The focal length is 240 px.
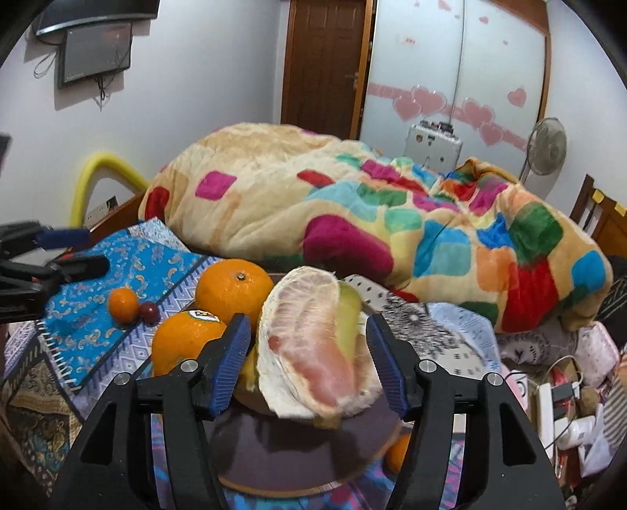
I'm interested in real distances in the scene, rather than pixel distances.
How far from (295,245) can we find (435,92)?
1.806 m

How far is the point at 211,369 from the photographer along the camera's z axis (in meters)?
0.071

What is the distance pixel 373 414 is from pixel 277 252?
31.0cm

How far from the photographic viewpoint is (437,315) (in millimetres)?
294

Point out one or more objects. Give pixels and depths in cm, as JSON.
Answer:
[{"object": "dark plate", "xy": [298, 455], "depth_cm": 11.8}, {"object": "sticker", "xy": [204, 316], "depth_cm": 13.9}, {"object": "yellow-green fruit", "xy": [350, 310], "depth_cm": 16.6}]

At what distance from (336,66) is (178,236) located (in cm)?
238.5

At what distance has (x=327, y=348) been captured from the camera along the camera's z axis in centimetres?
12.8

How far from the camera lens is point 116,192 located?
0.985 metres

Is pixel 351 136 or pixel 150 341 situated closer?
pixel 150 341

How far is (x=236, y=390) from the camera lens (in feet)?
0.433

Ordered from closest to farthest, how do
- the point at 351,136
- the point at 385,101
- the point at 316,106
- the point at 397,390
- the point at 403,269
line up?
the point at 397,390 → the point at 403,269 → the point at 385,101 → the point at 351,136 → the point at 316,106

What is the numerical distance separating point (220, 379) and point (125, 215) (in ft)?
2.335

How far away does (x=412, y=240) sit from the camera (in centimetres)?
40.7

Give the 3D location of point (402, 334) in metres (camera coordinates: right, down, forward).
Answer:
(0.088, 0.067, 0.202)

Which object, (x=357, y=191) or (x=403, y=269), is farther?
(x=357, y=191)

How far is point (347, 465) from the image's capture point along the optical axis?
0.350 feet

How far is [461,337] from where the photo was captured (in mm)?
202

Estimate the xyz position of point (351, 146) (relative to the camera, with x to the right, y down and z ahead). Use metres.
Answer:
(0.167, -0.417, 0.814)
